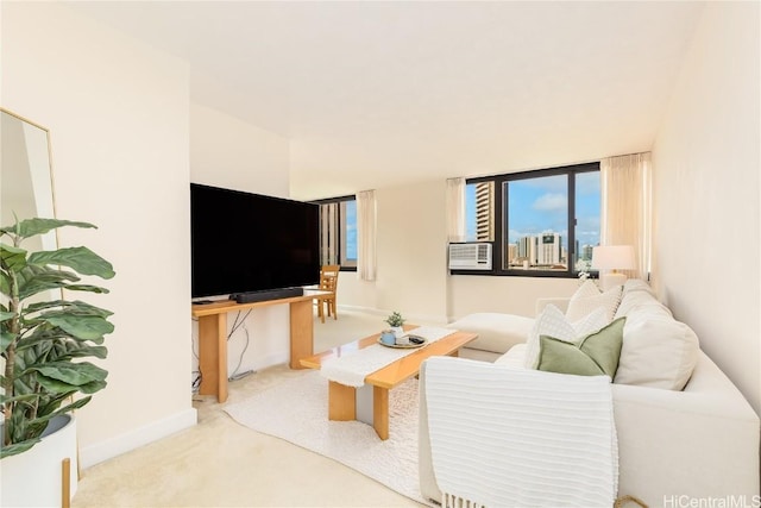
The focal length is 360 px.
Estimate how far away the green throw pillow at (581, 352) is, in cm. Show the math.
Endpoints: (539, 348), (621, 348)
Actual span: about 31.9 cm
Span in the image = 621 - 539 = 82 px
Depth = focal length * actual span / span in the image = 360 * 31.9 / 82 = 140.0 cm
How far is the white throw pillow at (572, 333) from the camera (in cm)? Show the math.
Endpoints: (524, 362), (607, 311)
Actual span: about 43.6 cm
Span in the image = sqrt((607 - 524)^2 + (362 - 311)^2) = 97 px
Depth = focal length * actual span / span in the image = 360 * 43.6 / 97 = 161.8 cm
